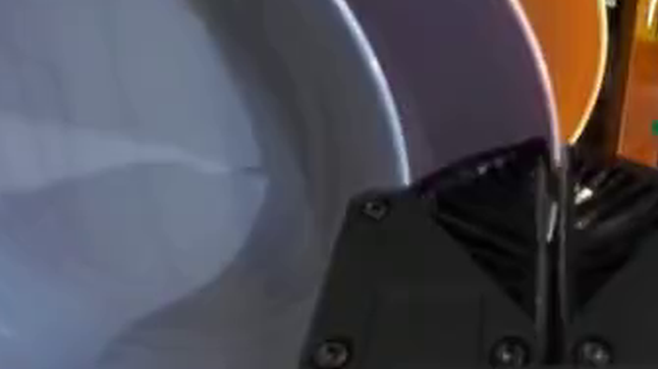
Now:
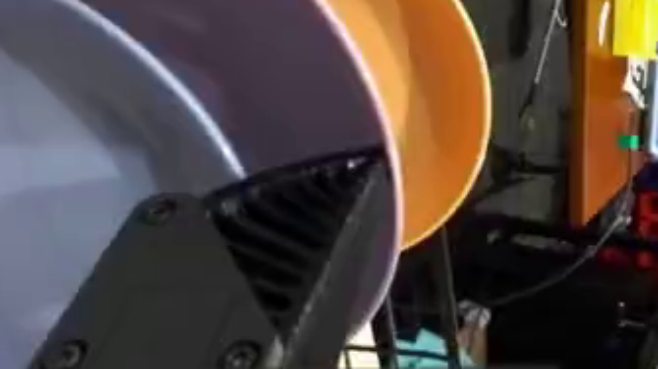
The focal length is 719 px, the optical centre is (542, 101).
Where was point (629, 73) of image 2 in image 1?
out of view
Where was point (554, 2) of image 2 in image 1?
out of view
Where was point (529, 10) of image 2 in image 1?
out of view
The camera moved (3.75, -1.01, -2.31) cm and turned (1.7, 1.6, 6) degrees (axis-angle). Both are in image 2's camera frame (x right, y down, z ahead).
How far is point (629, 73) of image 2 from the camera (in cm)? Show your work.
Same point in image 1: out of view, so can't triangulate
Estimated depth ~ 175.3 cm
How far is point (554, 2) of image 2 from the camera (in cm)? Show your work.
Same point in image 1: out of view, so can't triangulate
Estimated depth ~ 369.9 cm
